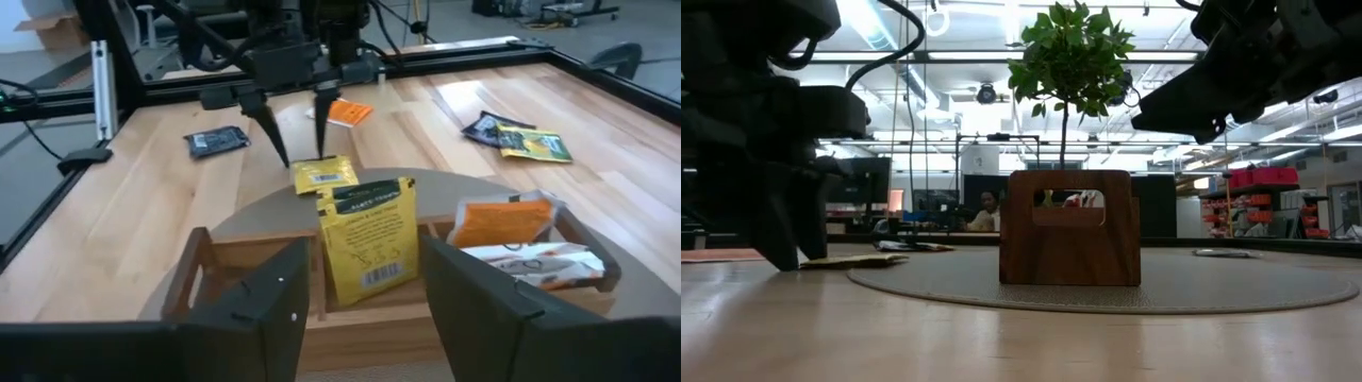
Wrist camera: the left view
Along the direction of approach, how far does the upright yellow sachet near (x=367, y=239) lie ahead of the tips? 102 millimetres.
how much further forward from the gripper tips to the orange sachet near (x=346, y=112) 403 millimetres.
